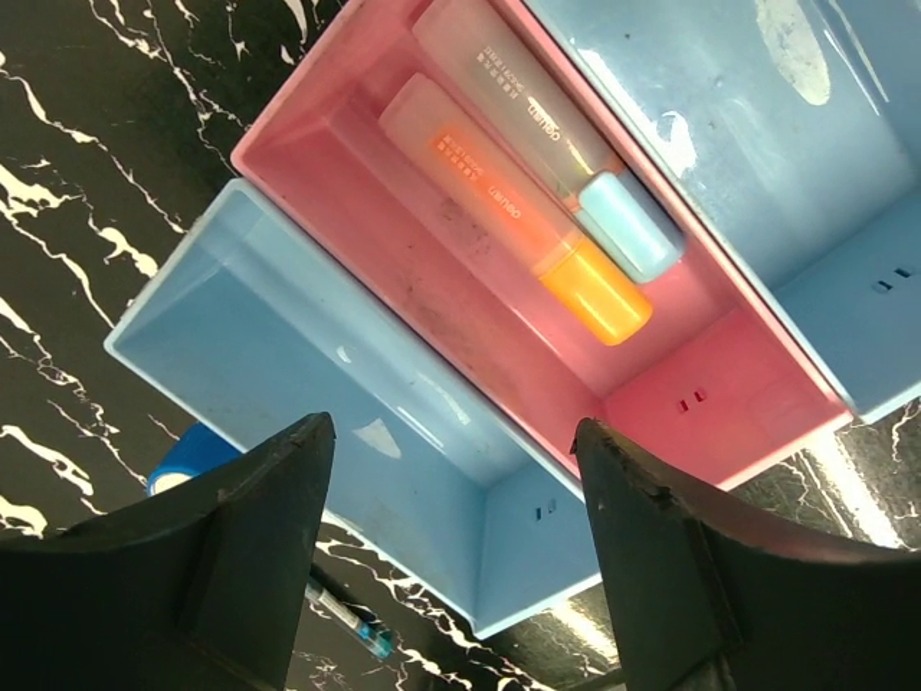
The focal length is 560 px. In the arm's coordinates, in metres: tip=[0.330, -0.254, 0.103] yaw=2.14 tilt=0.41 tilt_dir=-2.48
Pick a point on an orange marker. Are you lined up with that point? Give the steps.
Orange marker: pixel (504, 216)
Spot straight below the gripper: (458, 391)
Gap right in the image ≈ 0.012 m
Gap up in the image ≈ 0.040 m
Image right, in the arm's axes = (cos(yaw), sin(yaw)) = (cos(2.14), sin(2.14)) = (-0.539, 0.842)
Image up, in the arm's axes = (-sin(yaw), cos(yaw)) = (-0.842, -0.539)
Move = gap right · image right + gap up · image up = 0.012 · (-0.539, 0.842) + 0.040 · (-0.842, -0.539) = (-0.040, -0.011) m
New position = tip + move = (0.330, -0.254) + (-0.040, -0.011) = (0.290, -0.265) m
Distance to move = √((-0.040)² + (-0.011)²) = 0.041 m
Lined up (within 0.02 m)? 0.041 ≥ 0.02, so no
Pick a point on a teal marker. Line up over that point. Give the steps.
Teal marker: pixel (576, 144)
Spot straight below the gripper: (458, 391)
Gap right in the image ≈ 0.035 m
Gap up in the image ≈ 0.064 m
Image right, in the arm's axes = (cos(yaw), sin(yaw)) = (cos(2.14), sin(2.14)) = (-0.539, 0.842)
Image up, in the arm's axes = (-sin(yaw), cos(yaw)) = (-0.842, -0.539)
Move = gap right · image right + gap up · image up = 0.035 · (-0.539, 0.842) + 0.064 · (-0.842, -0.539) = (-0.073, -0.005) m
New position = tip + move = (0.330, -0.254) + (-0.073, -0.005) = (0.257, -0.259) m
Distance to move = √((-0.073)² + (-0.005)²) = 0.073 m
Lined up to begin with (within 0.02 m)? 0.073 ≥ 0.02, so no
